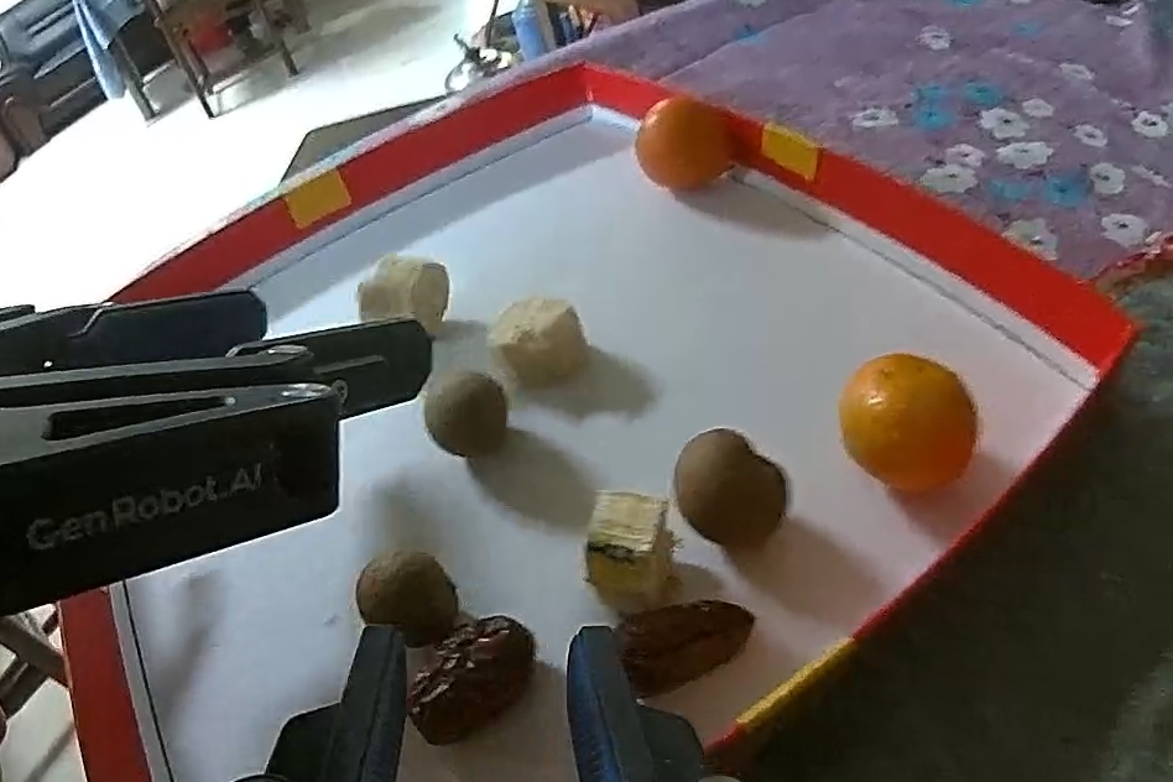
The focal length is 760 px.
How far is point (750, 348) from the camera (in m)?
0.202
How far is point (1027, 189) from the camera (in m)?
0.220
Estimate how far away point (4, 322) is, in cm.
15.2
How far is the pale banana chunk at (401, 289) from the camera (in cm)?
23.6
